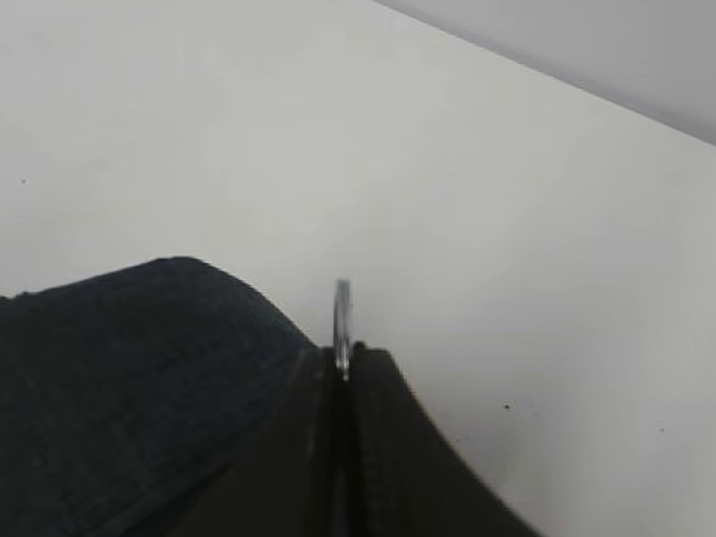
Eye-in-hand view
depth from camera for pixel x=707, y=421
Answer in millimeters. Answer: Seen from the camera, pixel x=707, y=421 lies at a depth of 320 mm.
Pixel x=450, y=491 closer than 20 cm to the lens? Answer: Yes.
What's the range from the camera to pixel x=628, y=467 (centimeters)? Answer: The depth of pixel x=628, y=467 is 31.1 cm.
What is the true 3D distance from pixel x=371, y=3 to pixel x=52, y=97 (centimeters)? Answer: Measured in 3D, the distance from pixel x=371, y=3 to pixel x=52, y=97 is 19.3 cm.
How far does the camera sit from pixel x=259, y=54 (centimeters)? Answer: Looking through the camera, pixel x=259, y=54 is about 43.0 cm away.
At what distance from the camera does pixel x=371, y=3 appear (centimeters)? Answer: Pixel x=371, y=3 sits 45.2 cm from the camera.
